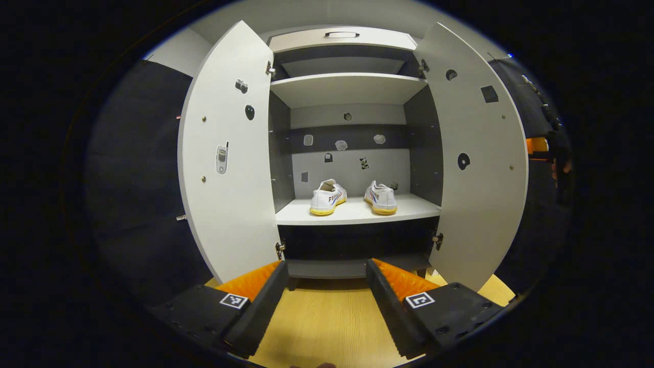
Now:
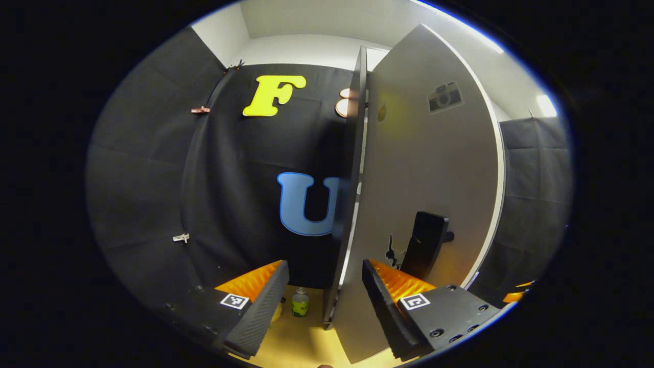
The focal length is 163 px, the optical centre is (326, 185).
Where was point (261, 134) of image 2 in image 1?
hidden
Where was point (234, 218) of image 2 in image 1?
hidden
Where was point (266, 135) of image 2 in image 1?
hidden
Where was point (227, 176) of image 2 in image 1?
hidden
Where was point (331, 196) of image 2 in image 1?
hidden
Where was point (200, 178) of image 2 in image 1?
hidden
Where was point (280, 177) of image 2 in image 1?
hidden
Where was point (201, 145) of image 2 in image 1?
hidden
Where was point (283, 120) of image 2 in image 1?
hidden
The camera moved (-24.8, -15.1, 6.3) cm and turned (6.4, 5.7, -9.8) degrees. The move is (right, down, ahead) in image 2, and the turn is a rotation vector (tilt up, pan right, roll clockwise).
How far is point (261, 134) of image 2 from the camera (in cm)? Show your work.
Same point in image 1: hidden, so can't triangulate
Estimated depth ≈ 66.2 cm
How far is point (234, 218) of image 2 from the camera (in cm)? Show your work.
Same point in image 1: hidden, so can't triangulate
Estimated depth ≈ 65.1 cm
